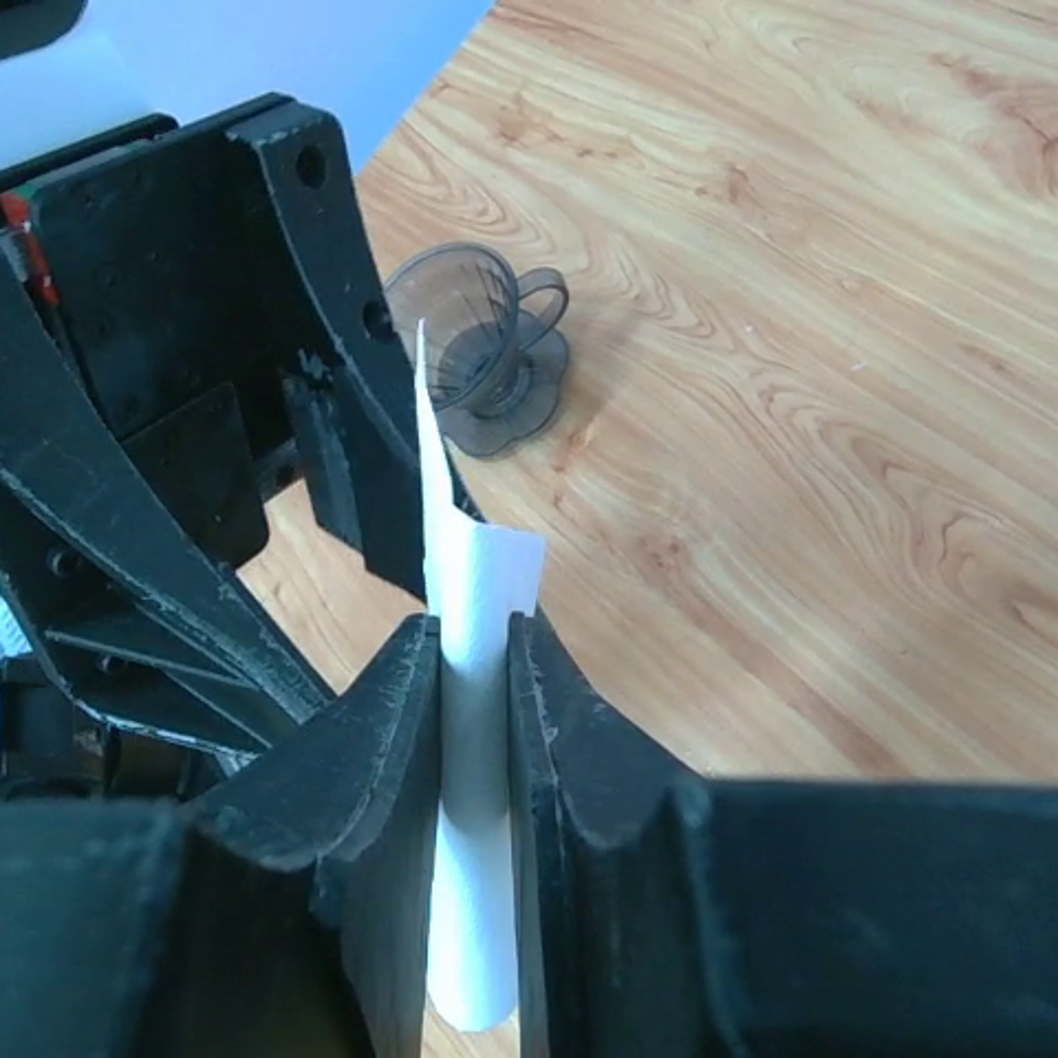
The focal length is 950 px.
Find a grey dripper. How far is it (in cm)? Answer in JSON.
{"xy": [486, 355], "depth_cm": 54.7}
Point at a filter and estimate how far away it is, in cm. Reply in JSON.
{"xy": [472, 578], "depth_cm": 13.4}
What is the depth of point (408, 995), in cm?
9.6
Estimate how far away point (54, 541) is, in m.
0.18
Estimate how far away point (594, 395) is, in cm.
55.2
